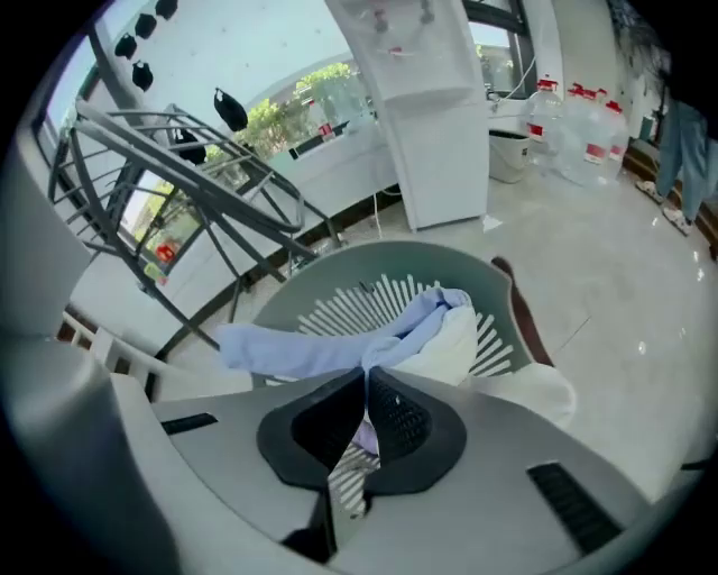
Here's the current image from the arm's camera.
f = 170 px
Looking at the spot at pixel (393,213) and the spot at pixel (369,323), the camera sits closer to the spot at pixel (369,323).
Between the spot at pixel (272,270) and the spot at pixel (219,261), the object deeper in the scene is the spot at pixel (219,261).
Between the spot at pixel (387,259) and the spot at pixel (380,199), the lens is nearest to the spot at pixel (387,259).
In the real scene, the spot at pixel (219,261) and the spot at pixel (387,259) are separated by thirty-eight inches, point to point.
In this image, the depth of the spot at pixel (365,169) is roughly twenty-six inches.
